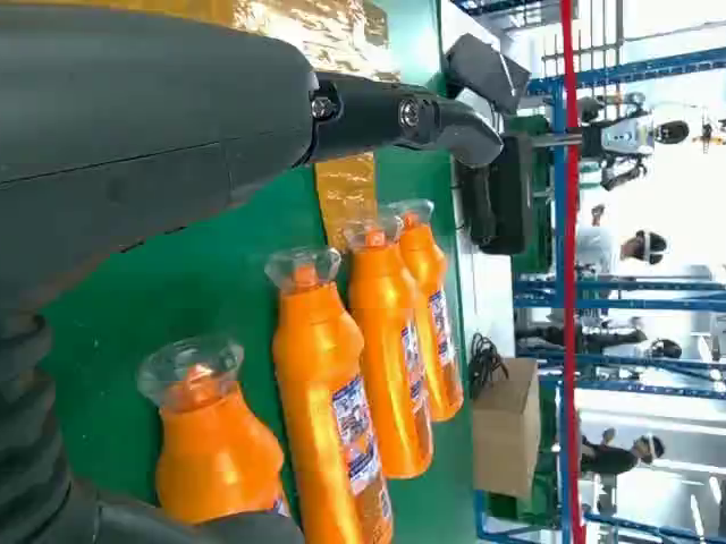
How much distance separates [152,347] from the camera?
0.302m

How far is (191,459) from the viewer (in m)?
0.283

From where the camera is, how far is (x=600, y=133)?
1933 mm

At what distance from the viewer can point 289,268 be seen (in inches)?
14.71

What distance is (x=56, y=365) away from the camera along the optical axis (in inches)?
9.81

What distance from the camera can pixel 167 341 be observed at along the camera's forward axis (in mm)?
313
